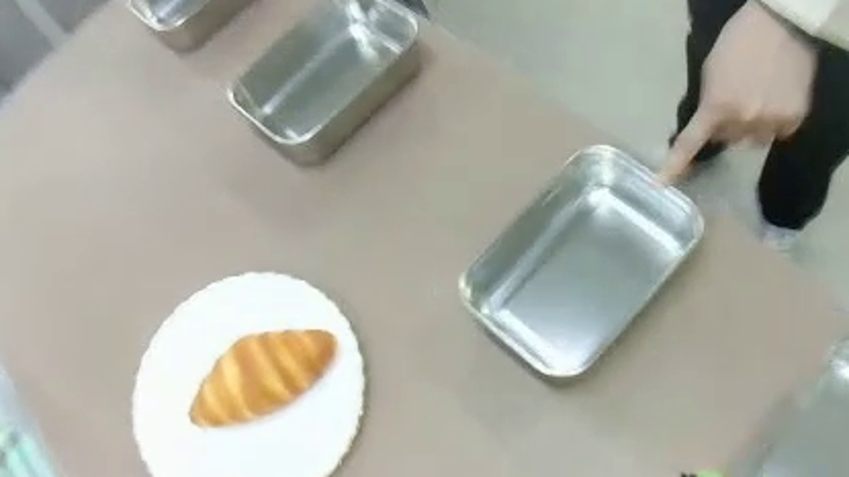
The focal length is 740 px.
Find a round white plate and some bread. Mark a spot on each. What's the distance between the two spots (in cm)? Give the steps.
Round white plate: at (283, 453), depth ≈ 60.3 cm
Bread: at (264, 371), depth ≈ 59.0 cm
Difference across the image ≈ 7.1 cm
Depth difference = 60.3 − 59.0 = 1.3 cm
Distance = √(difference across the image² + depth difference²) = √(7.1² + 1.3²) = 7.2 cm
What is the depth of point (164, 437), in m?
0.62
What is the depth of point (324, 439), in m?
0.60
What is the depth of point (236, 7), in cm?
82.2
